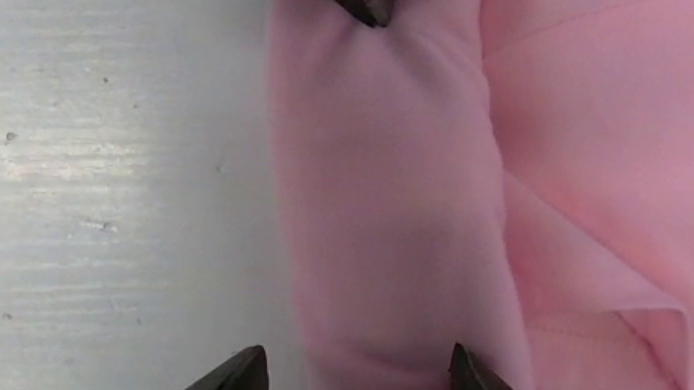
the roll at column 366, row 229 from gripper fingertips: 3 cm
